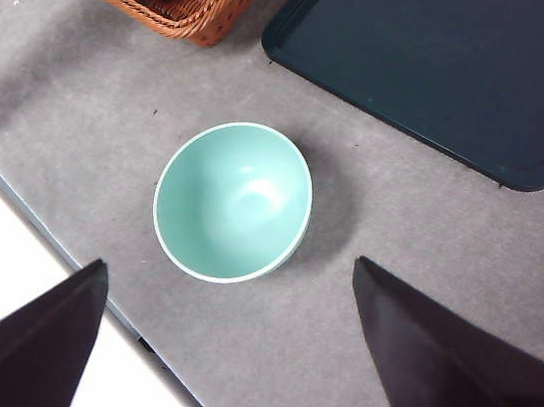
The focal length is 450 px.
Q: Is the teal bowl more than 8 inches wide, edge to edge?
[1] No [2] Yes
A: [1] No
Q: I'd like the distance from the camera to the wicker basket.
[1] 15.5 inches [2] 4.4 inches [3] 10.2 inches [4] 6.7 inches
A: [1] 15.5 inches
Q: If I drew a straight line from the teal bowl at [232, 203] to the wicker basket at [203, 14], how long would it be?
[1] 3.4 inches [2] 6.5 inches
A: [2] 6.5 inches
